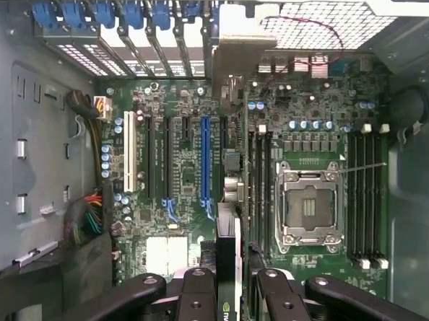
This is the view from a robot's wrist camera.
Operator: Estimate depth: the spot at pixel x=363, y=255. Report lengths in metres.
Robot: 0.312 metres.
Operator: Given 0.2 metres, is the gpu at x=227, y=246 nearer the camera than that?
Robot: yep
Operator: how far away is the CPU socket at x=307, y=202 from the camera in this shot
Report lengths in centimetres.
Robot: Depth: 31.4 centimetres.
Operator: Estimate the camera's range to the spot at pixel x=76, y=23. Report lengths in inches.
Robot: Roughly 7.8 inches from the viewpoint.
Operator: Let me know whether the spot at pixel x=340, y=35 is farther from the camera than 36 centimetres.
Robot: nope
